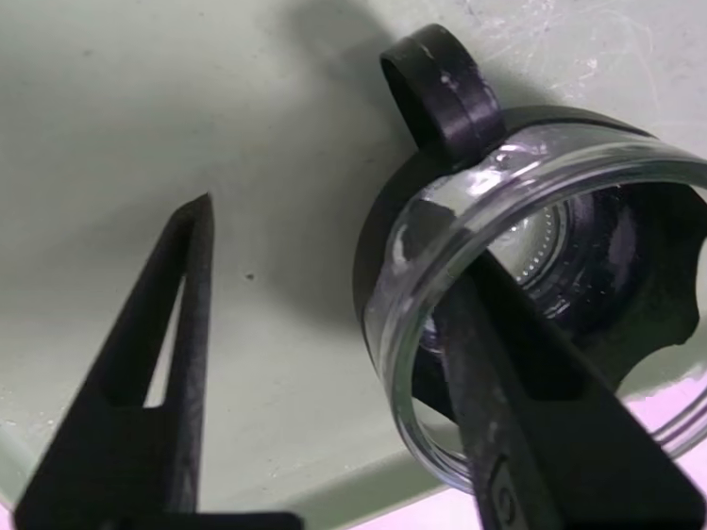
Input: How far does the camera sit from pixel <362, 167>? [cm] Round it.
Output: 15 centimetres
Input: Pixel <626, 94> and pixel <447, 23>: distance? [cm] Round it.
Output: 5 centimetres
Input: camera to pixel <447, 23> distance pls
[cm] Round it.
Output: 13 centimetres
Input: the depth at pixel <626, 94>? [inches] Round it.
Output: 6 inches
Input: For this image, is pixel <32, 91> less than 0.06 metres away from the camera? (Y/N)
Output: N
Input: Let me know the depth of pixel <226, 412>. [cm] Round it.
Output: 17 centimetres
